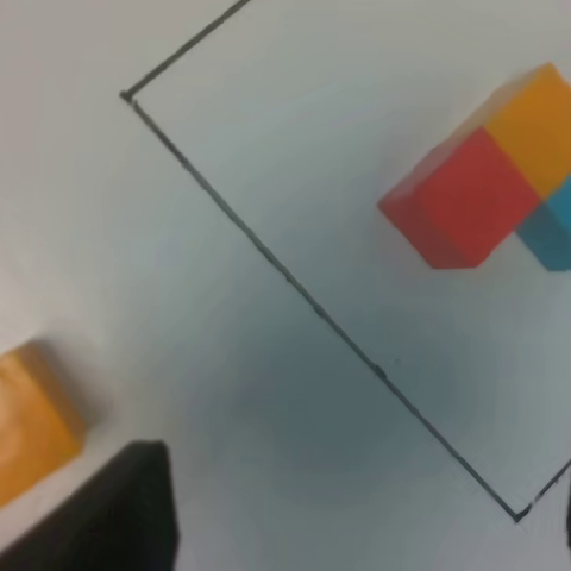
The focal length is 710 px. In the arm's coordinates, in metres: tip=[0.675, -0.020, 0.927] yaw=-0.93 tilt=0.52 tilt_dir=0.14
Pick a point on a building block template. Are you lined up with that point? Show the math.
Building block template: pixel (516, 167)
Where the gripper would land: (232, 392)
Gap right in the picture ≈ 0.102 m
Gap up in the picture ≈ 0.086 m
Picture right, in the arm's axes = (cos(yaw), sin(yaw)) = (cos(-0.93), sin(-0.93)) = (0.598, -0.802)
Picture up, in the arm's axes = (-sin(yaw), cos(yaw)) = (0.802, 0.598)
Move = gap right · picture right + gap up · picture up = 0.102 · (0.598, -0.802) + 0.086 · (0.802, 0.598) = (0.130, -0.030) m
New position = tip + move = (0.675, -0.020) + (0.130, -0.030) = (0.805, -0.050) m
Distance to move = √(0.130² + (-0.030)²) = 0.133 m
Lined up (within 0.02 m)? 0.133 ≥ 0.02, so no
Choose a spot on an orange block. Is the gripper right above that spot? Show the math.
Orange block: pixel (11, 434)
Where the gripper would land: (232, 392)
Gap right in the picture ≈ -0.075 m
Gap up in the picture ≈ -0.008 m
Picture right, in the arm's axes = (cos(yaw), sin(yaw)) = (cos(-0.93), sin(-0.93)) = (0.598, -0.802)
Picture up, in the arm's axes = (-sin(yaw), cos(yaw)) = (0.802, 0.598)
Move = gap right · picture right + gap up · picture up = -0.075 · (0.598, -0.802) + (-0.008) · (0.802, 0.598) = (-0.051, 0.055) m
New position = tip + move = (0.675, -0.020) + (-0.051, 0.055) = (0.624, 0.035) m
Distance to move = √((-0.051)² + 0.055²) = 0.075 m
Lined up (within 0.02 m)? 0.075 ≥ 0.02, so no
